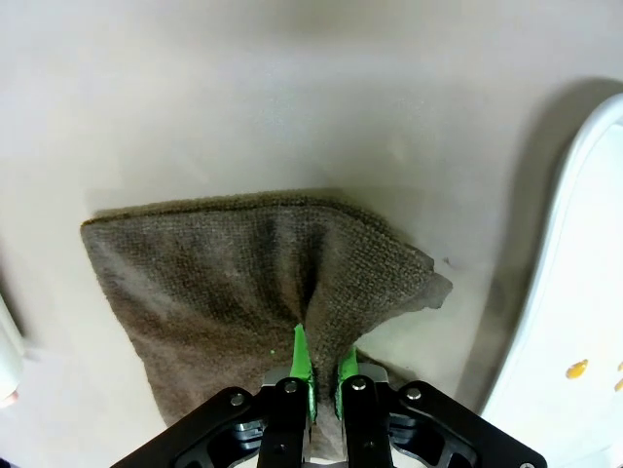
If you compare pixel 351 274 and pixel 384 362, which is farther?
pixel 384 362

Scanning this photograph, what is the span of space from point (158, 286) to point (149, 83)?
0.085m

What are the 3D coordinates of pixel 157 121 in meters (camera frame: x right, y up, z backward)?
(-0.059, 0.045, -0.122)

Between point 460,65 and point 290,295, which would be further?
point 290,295

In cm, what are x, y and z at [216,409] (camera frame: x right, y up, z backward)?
(-2.7, -4.8, -9.1)

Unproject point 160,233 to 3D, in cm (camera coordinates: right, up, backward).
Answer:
(-6.1, 0.3, -13.5)

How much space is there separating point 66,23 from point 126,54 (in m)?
0.037

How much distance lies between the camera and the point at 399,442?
0.313ft

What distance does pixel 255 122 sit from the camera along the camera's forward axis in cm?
12.2

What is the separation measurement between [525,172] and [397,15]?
0.079 metres

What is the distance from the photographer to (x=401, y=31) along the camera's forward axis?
4.16 inches

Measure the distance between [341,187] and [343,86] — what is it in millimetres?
37

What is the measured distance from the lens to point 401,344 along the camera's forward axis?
0.541 ft

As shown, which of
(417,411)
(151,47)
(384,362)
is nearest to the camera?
(417,411)

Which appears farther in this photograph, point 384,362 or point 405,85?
point 384,362

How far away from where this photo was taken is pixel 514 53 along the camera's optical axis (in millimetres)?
105

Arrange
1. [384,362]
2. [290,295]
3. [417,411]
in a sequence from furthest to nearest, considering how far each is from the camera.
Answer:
[384,362] → [290,295] → [417,411]

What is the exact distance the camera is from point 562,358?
0.169m

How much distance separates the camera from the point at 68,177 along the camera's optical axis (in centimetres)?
13.2

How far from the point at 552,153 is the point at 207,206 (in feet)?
0.468

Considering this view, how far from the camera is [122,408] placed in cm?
20.2

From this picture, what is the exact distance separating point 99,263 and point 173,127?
0.241 feet

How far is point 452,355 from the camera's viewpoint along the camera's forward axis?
0.550 ft
